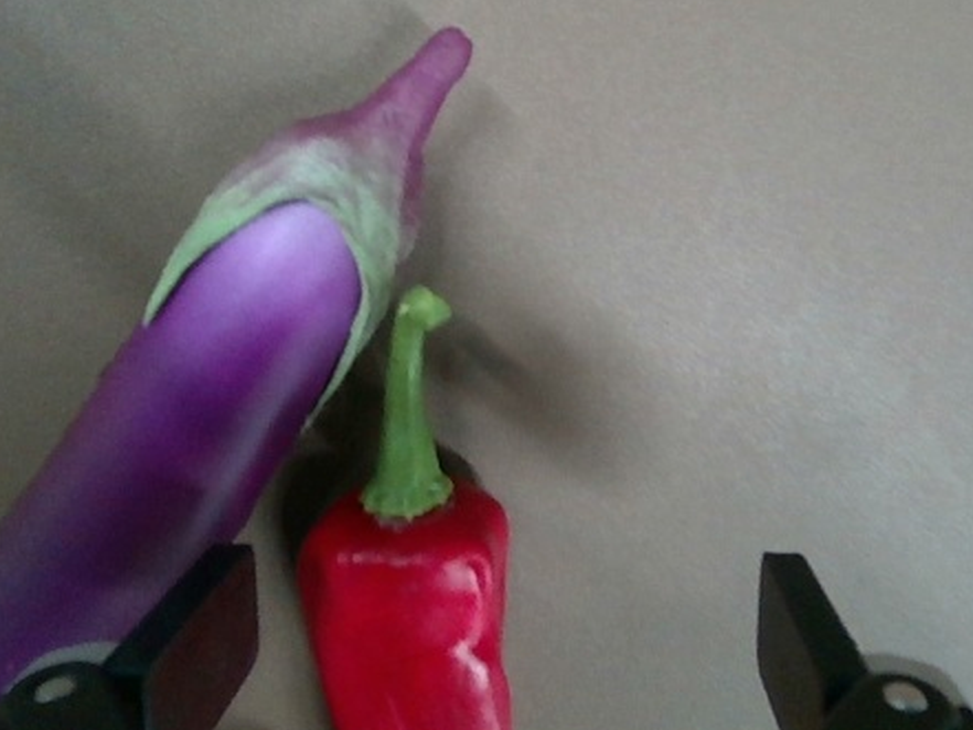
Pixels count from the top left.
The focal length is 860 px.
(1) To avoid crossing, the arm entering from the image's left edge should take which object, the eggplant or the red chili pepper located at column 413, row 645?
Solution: the eggplant
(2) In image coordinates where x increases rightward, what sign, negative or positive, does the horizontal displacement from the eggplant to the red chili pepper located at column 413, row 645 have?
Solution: positive
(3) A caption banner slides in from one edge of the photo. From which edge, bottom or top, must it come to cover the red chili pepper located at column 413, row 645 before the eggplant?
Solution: bottom
